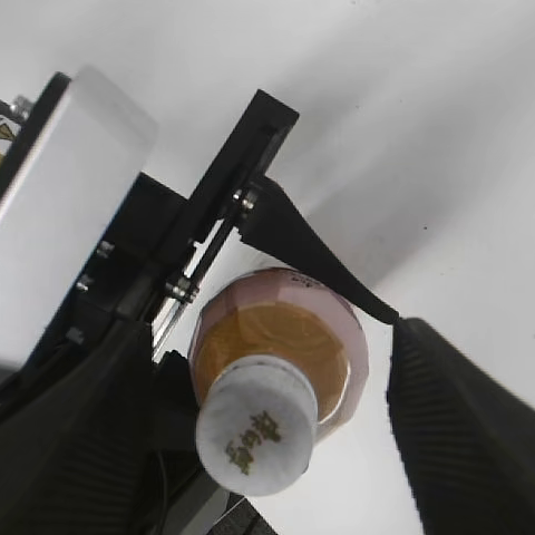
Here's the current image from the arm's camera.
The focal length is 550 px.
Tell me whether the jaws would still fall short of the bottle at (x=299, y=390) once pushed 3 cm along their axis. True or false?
false
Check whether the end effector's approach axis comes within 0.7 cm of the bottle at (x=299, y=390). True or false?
false
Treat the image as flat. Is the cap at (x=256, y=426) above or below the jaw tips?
In the image, the cap at (x=256, y=426) is below the jaw tips.
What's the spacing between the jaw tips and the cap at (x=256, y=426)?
2 cm away.
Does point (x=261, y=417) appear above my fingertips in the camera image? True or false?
False.
